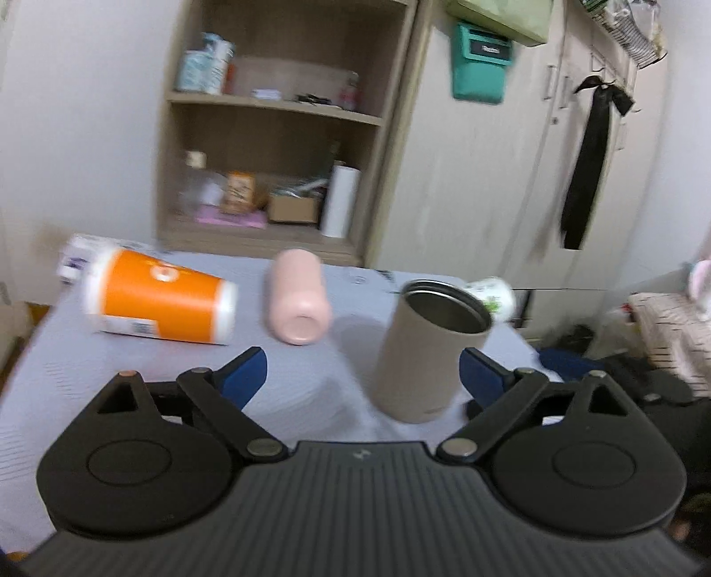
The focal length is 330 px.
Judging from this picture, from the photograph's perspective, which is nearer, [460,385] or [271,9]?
[460,385]

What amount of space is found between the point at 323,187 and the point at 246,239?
27.5cm

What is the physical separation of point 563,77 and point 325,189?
711mm

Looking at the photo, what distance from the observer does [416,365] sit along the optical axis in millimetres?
226

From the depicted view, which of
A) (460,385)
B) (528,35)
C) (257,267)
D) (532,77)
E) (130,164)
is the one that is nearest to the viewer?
(460,385)

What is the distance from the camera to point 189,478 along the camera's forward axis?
0.046 meters

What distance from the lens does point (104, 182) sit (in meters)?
0.825

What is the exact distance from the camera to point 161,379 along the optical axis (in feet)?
0.750

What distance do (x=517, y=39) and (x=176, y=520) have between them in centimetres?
79.2

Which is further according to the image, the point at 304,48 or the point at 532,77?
the point at 304,48

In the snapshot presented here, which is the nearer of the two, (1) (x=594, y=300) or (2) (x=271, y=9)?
(2) (x=271, y=9)

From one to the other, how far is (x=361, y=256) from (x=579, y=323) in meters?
1.052

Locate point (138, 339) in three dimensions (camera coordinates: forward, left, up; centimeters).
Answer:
(25.6, 20.7, -6.3)

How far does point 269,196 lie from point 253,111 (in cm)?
25.9

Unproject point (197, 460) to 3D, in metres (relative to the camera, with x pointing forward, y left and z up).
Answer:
(0.051, 0.031, -0.036)

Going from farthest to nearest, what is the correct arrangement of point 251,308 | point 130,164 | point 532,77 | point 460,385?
1. point 130,164
2. point 532,77
3. point 251,308
4. point 460,385

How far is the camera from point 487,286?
408mm

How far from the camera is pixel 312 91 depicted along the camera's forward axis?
830 millimetres

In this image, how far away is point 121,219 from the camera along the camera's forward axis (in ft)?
2.963

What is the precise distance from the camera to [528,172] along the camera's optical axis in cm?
74.2

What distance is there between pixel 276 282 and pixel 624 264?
1.431m

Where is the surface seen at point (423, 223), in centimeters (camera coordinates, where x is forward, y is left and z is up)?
(74.1, -14.4, 11.2)

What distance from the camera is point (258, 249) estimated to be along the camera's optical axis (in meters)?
0.701
